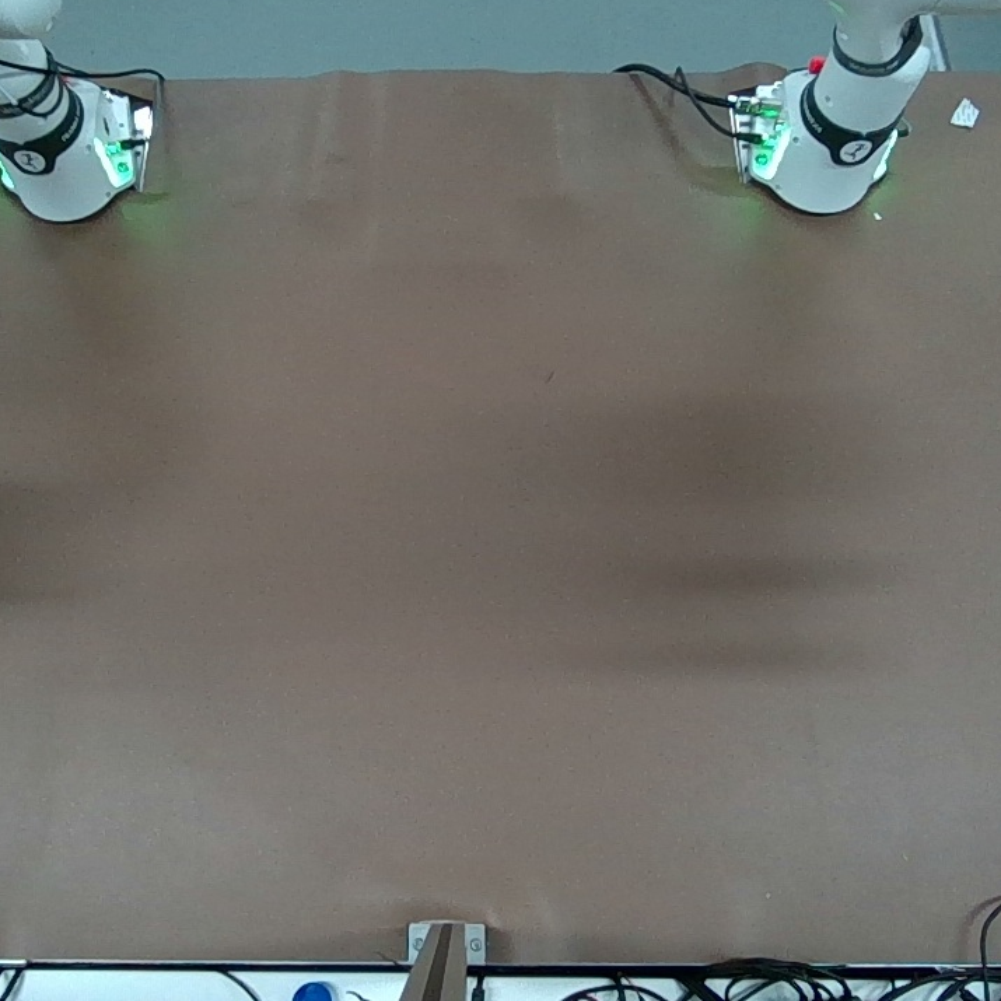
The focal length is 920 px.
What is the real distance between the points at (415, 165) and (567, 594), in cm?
65.1
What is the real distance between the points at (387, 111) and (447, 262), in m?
0.276
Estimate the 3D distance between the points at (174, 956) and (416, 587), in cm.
47.0
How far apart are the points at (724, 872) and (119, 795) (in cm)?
66.4
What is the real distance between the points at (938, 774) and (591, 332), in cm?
66.0
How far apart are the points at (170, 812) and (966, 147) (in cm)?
137.9
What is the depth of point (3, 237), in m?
1.292
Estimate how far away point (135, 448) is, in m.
1.175
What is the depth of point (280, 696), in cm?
105.9
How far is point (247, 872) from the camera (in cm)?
99.4
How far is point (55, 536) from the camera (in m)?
1.136
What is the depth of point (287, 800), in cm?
102.4
